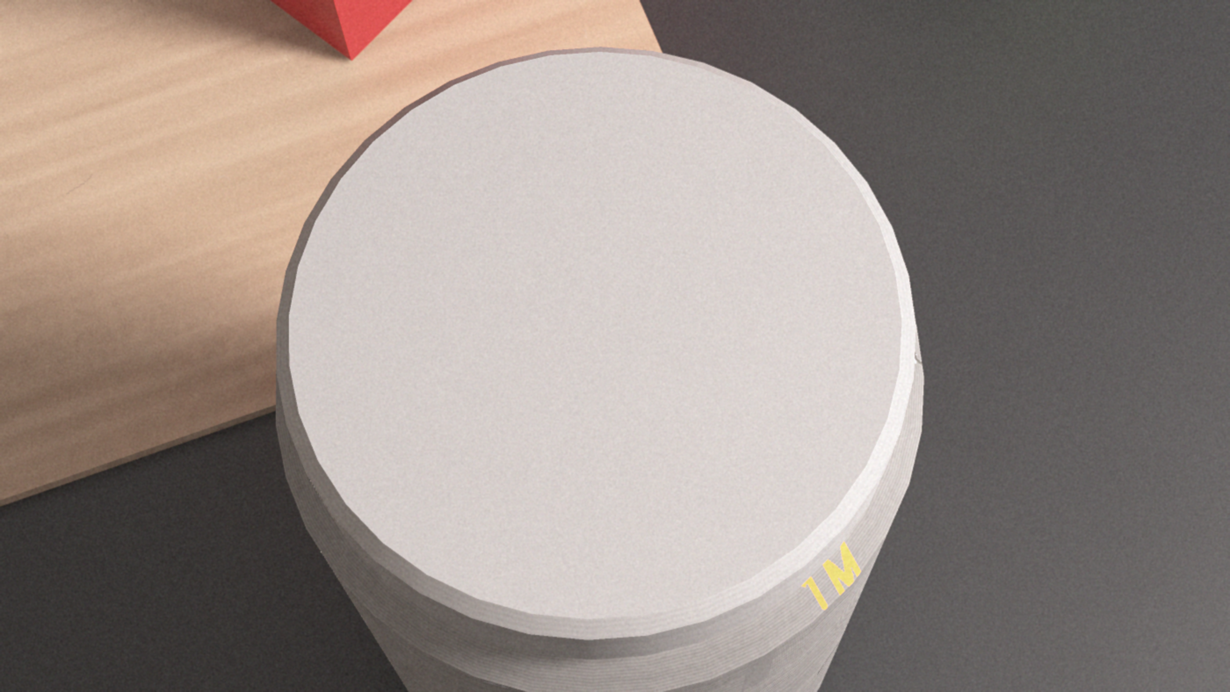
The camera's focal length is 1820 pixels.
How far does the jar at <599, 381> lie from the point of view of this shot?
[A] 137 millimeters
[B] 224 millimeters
[B] 224 millimeters
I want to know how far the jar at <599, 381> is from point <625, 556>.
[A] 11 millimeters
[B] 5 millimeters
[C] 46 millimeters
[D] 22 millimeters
[D] 22 millimeters
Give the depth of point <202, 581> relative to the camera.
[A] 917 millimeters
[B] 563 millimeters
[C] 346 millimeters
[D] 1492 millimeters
[C] 346 millimeters
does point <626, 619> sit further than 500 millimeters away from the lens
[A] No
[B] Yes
[A] No
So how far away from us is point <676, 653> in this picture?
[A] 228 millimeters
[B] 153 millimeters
[A] 228 millimeters
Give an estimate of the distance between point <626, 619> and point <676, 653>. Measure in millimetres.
17 millimeters
